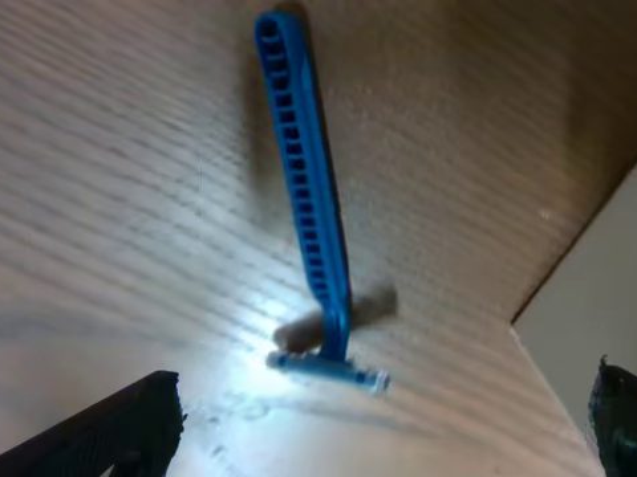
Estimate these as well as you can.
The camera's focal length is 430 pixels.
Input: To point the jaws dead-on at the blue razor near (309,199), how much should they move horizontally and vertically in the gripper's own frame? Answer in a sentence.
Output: In the wrist camera view, aligning the jaws with the blue razor near (309,199) takes a move of 19 millimeters left and 27 millimeters up.
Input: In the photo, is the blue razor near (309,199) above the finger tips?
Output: Yes.
